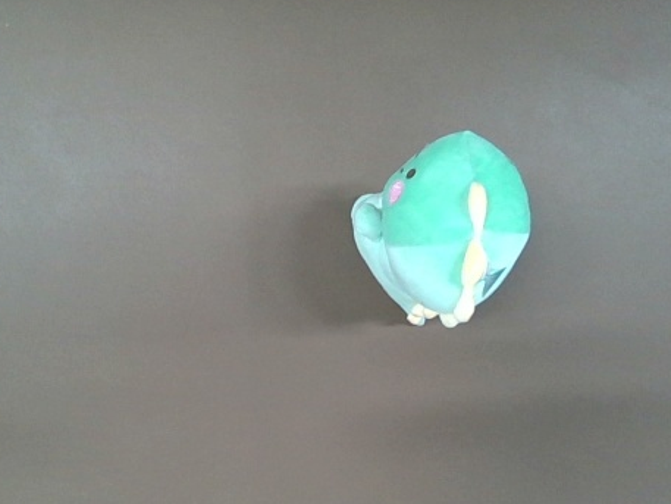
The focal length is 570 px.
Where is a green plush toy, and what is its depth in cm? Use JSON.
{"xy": [441, 235], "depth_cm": 38.3}
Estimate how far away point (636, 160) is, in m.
0.54
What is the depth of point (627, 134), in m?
0.53
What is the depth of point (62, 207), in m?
0.55
